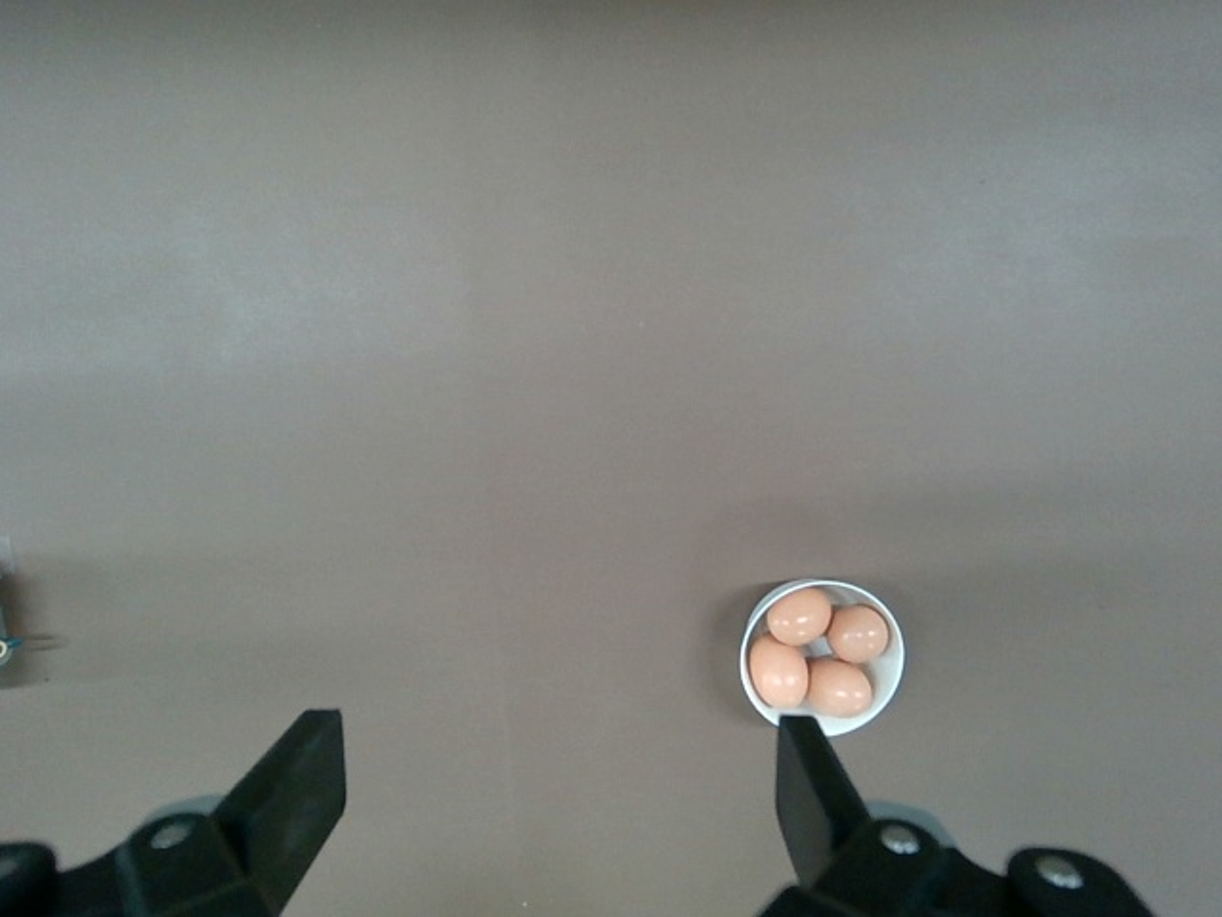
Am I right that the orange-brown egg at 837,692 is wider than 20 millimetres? Yep.
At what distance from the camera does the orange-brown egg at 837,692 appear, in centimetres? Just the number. 51
